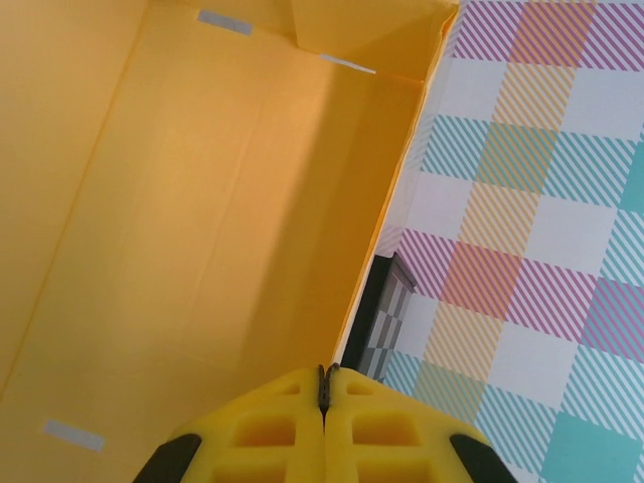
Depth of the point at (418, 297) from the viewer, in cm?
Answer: 57.0 centimeters
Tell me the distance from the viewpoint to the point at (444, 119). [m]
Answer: 0.578 meters
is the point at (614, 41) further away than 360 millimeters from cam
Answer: yes
